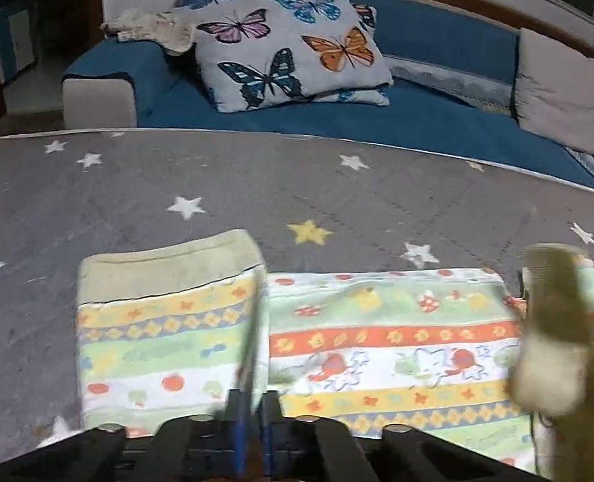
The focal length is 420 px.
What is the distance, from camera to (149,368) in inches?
7.17

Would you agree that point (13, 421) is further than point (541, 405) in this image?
No

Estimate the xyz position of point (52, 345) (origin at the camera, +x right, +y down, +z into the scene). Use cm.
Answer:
(-12.4, 5.1, 18.2)

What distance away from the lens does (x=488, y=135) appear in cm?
134.3

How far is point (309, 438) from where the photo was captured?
0.339ft

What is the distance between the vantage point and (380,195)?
0.319 meters

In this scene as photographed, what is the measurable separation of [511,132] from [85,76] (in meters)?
1.438

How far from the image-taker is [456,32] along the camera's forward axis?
1461mm

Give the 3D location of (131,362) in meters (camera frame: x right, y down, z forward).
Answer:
(-0.078, 0.057, 0.183)

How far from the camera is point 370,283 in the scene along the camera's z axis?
0.798 ft

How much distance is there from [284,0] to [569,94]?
1.229 m

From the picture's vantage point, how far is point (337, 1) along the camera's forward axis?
4.114 feet

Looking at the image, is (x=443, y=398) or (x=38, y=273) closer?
(x=443, y=398)

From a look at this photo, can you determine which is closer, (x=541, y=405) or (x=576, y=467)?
(x=576, y=467)

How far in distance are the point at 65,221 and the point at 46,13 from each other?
10.865ft

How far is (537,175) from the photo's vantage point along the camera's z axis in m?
0.408

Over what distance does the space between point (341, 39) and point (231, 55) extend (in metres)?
0.357
